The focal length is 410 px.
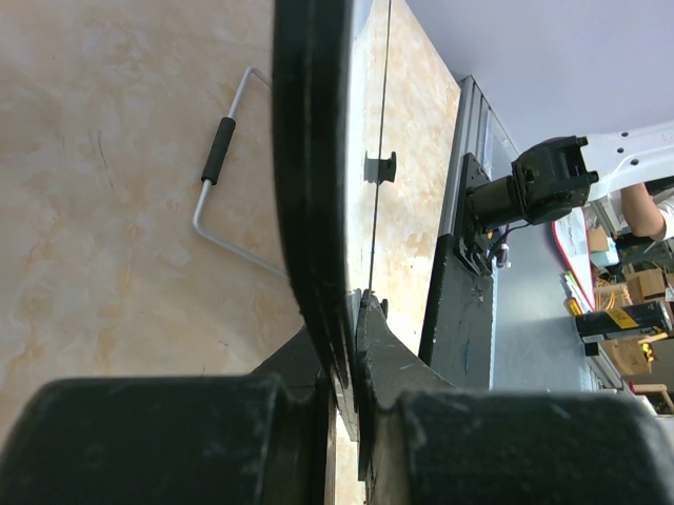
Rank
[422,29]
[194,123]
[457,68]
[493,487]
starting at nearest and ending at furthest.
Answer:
[493,487]
[194,123]
[422,29]
[457,68]

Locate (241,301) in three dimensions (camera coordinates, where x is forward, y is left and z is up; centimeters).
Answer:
(26.3, 6.4, -3.1)

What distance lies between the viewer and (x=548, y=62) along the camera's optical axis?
698 millimetres

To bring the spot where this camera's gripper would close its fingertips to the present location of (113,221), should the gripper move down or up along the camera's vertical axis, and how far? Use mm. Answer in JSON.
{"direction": "up", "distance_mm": 36}

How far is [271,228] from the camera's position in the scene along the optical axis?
0.975 feet

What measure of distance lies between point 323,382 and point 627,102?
880 mm

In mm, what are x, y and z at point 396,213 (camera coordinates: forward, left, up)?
(431, -57, 42)

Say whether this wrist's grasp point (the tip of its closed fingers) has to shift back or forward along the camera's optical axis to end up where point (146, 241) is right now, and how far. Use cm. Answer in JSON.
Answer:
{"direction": "forward", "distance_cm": 7.8}

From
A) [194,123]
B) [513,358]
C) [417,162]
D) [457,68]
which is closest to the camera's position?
[194,123]

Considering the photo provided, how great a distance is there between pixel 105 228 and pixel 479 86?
726mm

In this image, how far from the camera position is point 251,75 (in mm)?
320

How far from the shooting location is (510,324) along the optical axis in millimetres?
575

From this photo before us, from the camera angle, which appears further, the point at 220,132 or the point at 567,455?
the point at 220,132

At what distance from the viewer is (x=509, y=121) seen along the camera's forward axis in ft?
2.634

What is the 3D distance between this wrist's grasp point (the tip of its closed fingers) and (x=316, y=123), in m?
0.109

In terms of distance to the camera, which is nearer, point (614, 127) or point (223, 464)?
point (223, 464)

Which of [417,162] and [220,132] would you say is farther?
[417,162]

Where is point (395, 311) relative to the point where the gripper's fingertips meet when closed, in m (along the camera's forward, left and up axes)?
(0.237, -0.049, -0.036)

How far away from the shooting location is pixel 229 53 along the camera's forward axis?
0.308m

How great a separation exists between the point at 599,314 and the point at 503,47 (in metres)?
0.518

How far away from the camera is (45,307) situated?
0.607 ft

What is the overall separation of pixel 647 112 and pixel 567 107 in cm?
13.5

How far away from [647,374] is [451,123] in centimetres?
294.5

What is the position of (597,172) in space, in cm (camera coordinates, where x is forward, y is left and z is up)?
(44.5, -27.9, 8.9)

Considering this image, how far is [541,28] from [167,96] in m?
0.646

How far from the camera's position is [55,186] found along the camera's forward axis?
0.655 feet

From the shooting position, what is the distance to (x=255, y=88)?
1.051 feet
